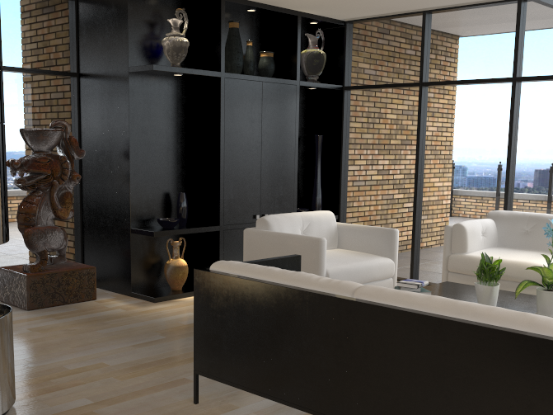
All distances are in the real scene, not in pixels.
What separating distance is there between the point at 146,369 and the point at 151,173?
260 cm

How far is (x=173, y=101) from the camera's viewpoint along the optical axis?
22.5ft

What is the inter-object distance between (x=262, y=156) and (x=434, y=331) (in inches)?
180

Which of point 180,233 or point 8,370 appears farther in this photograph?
point 180,233

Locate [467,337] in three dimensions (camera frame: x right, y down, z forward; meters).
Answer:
(0.73, 0.49, 2.75)

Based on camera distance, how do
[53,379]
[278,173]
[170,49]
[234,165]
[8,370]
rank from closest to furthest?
1. [8,370]
2. [53,379]
3. [170,49]
4. [234,165]
5. [278,173]

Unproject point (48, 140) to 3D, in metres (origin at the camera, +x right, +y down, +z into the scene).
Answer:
(-1.93, -0.56, 6.18)

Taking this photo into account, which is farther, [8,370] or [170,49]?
[170,49]

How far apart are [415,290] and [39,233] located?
3.20 meters

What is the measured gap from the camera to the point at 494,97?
6947mm

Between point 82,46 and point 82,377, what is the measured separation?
3701 millimetres

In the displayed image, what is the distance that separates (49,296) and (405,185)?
3.75m

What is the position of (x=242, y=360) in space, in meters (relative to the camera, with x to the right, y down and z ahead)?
(-0.17, 0.77, 3.62)

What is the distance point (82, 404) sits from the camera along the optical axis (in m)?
3.85

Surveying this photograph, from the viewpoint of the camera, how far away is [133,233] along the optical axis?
21.7 feet

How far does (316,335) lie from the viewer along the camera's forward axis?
3268mm

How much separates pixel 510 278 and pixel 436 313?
322cm

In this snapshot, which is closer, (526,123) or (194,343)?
(194,343)

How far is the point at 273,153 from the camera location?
7.36 meters

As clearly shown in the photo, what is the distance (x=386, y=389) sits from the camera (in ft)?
9.89

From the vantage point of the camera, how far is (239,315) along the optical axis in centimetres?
361

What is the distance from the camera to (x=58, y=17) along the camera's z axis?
22.6ft

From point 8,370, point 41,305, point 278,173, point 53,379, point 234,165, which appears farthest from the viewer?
point 278,173
